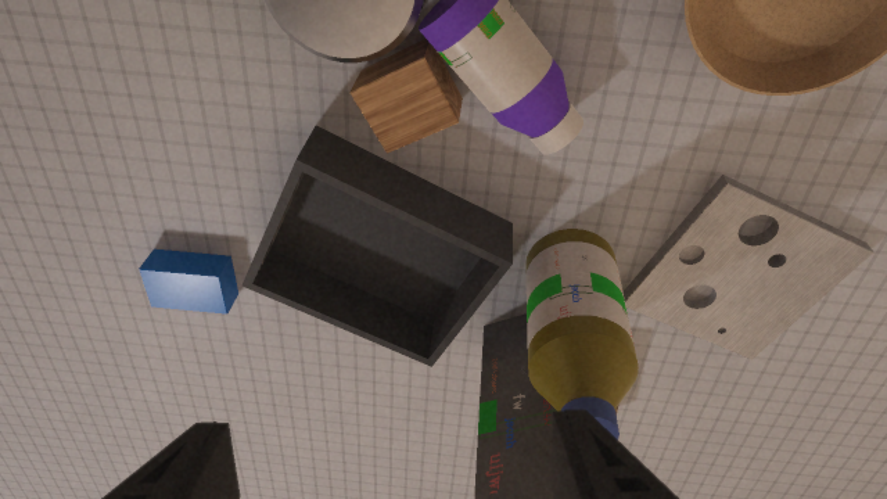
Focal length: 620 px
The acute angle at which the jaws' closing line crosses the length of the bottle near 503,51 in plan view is 50°.
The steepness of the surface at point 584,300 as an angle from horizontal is 90°.
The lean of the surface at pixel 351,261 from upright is 90°.
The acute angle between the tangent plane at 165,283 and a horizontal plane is 0°.
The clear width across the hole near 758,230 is 1 inch.
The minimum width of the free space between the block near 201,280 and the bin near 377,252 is 1 inch.
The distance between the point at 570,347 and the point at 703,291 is 6 inches.
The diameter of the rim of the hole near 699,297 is 1 inch.
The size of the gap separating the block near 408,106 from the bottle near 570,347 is 5 inches.
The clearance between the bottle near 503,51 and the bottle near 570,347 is 3 inches.
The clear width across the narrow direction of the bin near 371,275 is 4 inches.
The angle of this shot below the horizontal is 53°.
